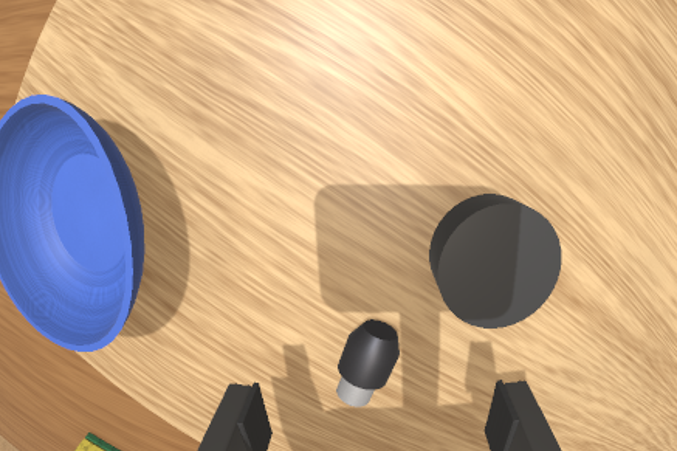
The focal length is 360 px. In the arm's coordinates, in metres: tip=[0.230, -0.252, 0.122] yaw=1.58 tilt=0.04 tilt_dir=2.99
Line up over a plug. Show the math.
Plug: at (367, 361)
Where the gripper would land: (377, 363)
Gap right in the picture: about -0.003 m
Gap up in the picture: about 0.001 m
Picture right, in the arm's axes = (cos(yaw), sin(yaw)) = (cos(1.58), sin(1.58)) = (-0.009, 1.000)
Picture up, in the arm's axes = (-sin(yaw), cos(yaw)) = (-1.000, -0.009)
Move = gap right * picture right + gap up * picture up = -0.003 * (-0.009, 1.000) + 0.001 * (-1.000, -0.009) = (-0.001, -0.003) m
Target = tip + move = (0.230, -0.252) + (-0.001, -0.003) = (0.229, -0.255) m
Distance to move = sqrt((-0.001)^2 + (-0.003)^2) = 0.003 m
Lined up before moving (within 0.02 m)? 0.003 < 0.02, so yes
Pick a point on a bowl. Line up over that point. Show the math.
Bowl: at (62, 222)
Where the gripper would land: (377, 363)
Gap right in the picture: about -0.140 m
Gap up in the picture: about 0.048 m
Picture right, in the arm's axes = (cos(yaw), sin(yaw)) = (cos(1.58), sin(1.58)) = (-0.009, 1.000)
Picture up, in the arm's axes = (-sin(yaw), cos(yaw)) = (-1.000, -0.009)
Move = gap right * picture right + gap up * picture up = -0.140 * (-0.009, 1.000) + 0.048 * (-1.000, -0.009) = (-0.047, -0.140) m
Target = tip + move = (0.230, -0.252) + (-0.047, -0.140) = (0.183, -0.392) m
Distance to move = sqrt((-0.047)^2 + (-0.140)^2) = 0.148 m
Lined up before moving (within 0.02 m)? 0.148 >= 0.02, so no
